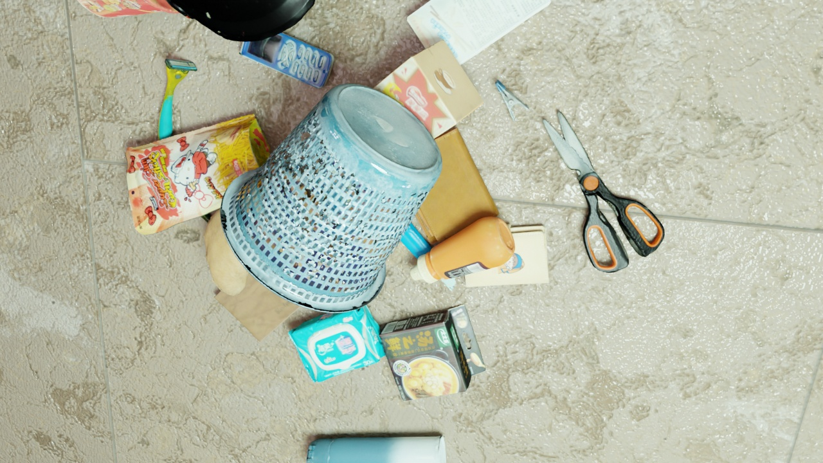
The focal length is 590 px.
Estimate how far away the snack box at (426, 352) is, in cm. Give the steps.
Edges: (390, 368), (477, 341)
Physical span ≈ 13.2 cm
Span in the image = sqrt((477 - 390)^2 + (368 - 341)^2) = 91 px
Distance = focal length * physical span / span in the image = 590 * 13.2 / 91 = 85.6 cm
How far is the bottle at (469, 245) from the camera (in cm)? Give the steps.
Edges: (410, 271), (514, 244)
Physical span ≈ 14.3 cm
Span in the image = sqrt((514 - 410)^2 + (271 - 244)^2) = 107 px
Distance = focal length * physical span / span in the image = 590 * 14.3 / 107 = 78.9 cm
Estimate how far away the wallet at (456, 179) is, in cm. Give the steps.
Edges: (452, 128), (496, 216)
Physical span ≈ 13.2 cm
Span in the image = sqrt((496 - 452)^2 + (216 - 128)^2) = 98 px
Distance = focal length * physical span / span in the image = 590 * 13.2 / 98 = 79.5 cm
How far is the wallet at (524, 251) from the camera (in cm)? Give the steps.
Edges: (464, 277), (548, 277)
Physical span ≈ 11.6 cm
Span in the image = 548 - 464 = 84 px
Distance = focal length * physical span / span in the image = 590 * 11.6 / 84 = 81.5 cm
